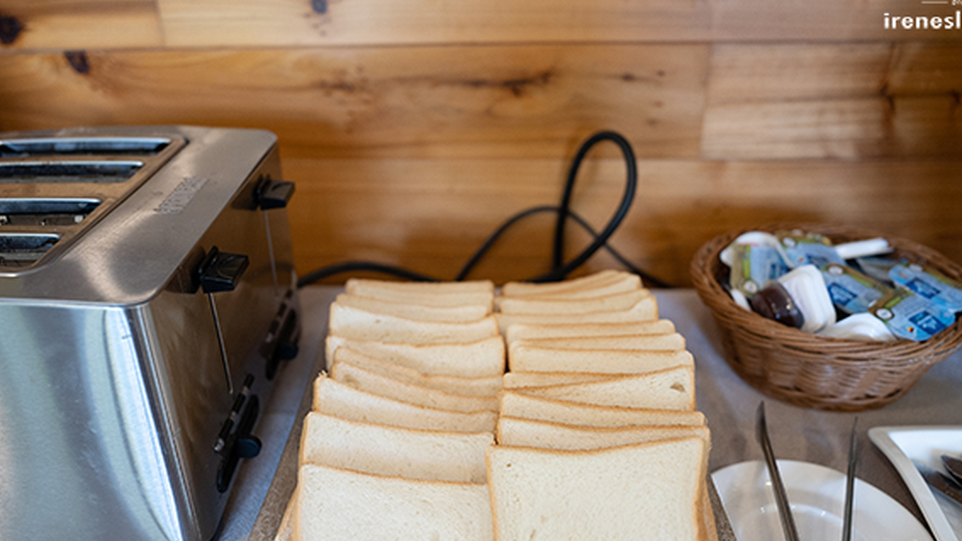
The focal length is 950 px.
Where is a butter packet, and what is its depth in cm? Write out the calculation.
Position in the image: (911, 316)
Endpoints: (871, 306), (950, 324)
Size in pixels = √((950 − 871)² + (324 − 306)²) = 81 px
Real size ≈ 5.3 cm
Depth = focal length × real size / size in pixels = 950 × 5.3 / 81 = 62.2 cm
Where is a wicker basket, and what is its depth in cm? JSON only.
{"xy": [827, 356], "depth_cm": 59.9}
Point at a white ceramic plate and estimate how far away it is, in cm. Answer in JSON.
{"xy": [820, 526], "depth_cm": 55.6}
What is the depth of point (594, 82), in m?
0.769
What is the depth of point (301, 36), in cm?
76.5
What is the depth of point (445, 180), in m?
0.820
